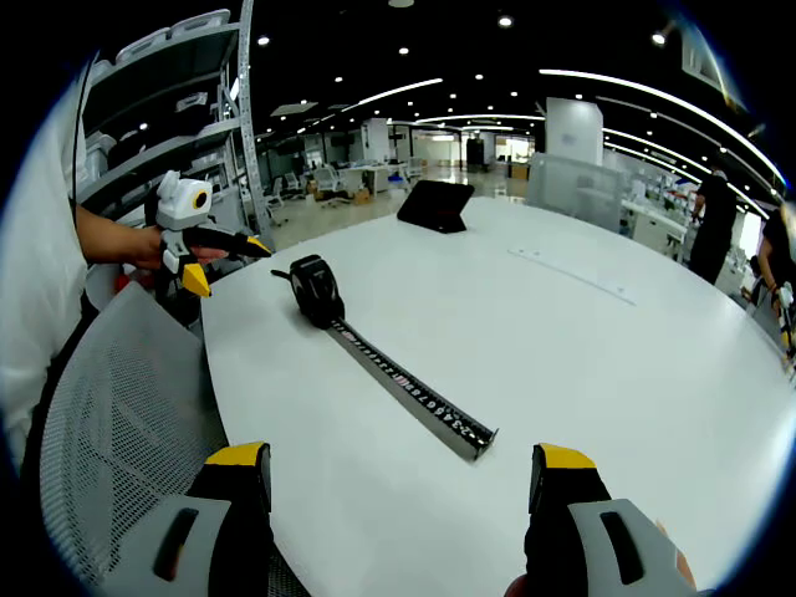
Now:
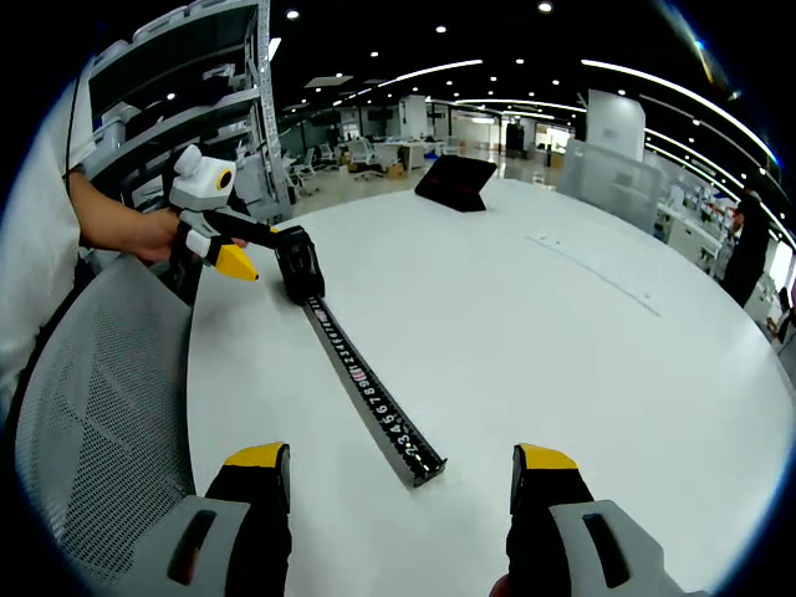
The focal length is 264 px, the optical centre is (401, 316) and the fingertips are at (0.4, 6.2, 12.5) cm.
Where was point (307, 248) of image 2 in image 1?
[329, 275]
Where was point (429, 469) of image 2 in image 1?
[483, 443]
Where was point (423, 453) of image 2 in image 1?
[476, 431]
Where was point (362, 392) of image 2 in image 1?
[411, 394]
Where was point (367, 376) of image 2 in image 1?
[410, 381]
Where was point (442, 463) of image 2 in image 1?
[493, 435]
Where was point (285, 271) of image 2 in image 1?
[304, 299]
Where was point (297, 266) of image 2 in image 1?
[321, 293]
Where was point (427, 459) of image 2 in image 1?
[480, 435]
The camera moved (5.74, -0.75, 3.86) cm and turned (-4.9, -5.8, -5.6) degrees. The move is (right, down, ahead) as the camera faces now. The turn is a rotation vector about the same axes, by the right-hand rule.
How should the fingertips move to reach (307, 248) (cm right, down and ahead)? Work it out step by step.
Same point in image 1: (329, 275)
Lens distortion: too large to triangulate
Depth by eye ≈ 29.2 cm
Right of the camera ≈ -11.1 cm
Down from the camera ≈ -8.1 cm
From the fingertips = (right, down, depth) - fingertips = (-11.1, -8.1, 29.2) - (0.4, 6.2, 12.5) = (-11.5, -14.3, 16.7) cm
Between the fingers? no
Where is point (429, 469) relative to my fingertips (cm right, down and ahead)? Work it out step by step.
Same point in image 1: (483, 443)
Lens distortion: too large to triangulate
Depth by eye ≈ 14.7 cm
Right of the camera ≈ 1.8 cm
Down from the camera ≈ 9.7 cm
From the fingertips = (right, down, depth) - fingertips = (1.8, 9.7, 14.7) - (0.4, 6.2, 12.5) = (1.4, 3.5, 2.2) cm
Between the fingers? no
